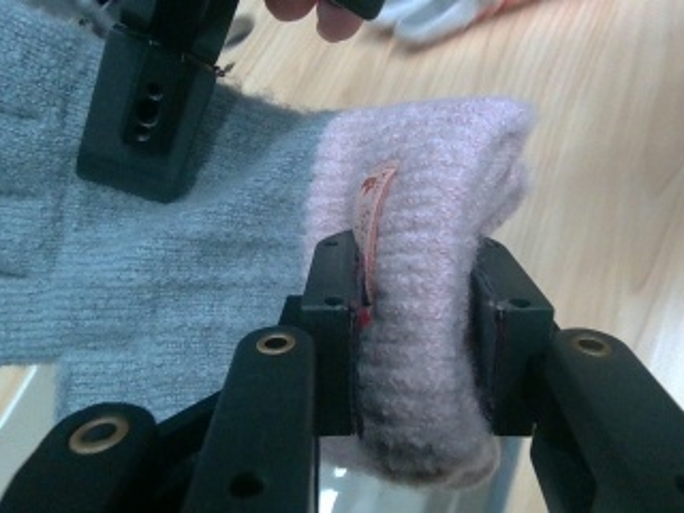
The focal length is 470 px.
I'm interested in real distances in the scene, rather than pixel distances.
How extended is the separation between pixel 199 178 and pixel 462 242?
0.073 metres

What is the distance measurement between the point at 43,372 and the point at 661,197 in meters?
0.361

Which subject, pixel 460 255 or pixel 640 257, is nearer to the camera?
pixel 460 255

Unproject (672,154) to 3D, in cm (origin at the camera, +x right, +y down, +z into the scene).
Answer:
(18.5, -5.7, 25.0)

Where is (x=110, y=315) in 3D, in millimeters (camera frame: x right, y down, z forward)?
(-57, 15, 117)

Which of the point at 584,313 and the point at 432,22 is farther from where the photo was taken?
the point at 432,22

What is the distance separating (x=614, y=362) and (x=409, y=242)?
0.043m

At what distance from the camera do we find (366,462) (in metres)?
0.089

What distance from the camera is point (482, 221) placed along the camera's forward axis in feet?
0.328

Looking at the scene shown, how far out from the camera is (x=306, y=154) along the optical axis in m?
0.130

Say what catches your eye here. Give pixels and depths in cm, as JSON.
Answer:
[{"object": "grey knit", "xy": [146, 266], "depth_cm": 12.0}, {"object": "pink cuff", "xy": [413, 193], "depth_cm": 9.8}]

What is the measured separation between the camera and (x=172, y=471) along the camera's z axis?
0.062 metres

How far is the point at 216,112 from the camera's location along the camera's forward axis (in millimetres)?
135

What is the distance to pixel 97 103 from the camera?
109mm

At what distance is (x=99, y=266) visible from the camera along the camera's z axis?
0.132 metres

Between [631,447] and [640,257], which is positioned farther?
[640,257]

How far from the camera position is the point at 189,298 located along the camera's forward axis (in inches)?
4.71

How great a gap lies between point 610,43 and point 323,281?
31.7cm
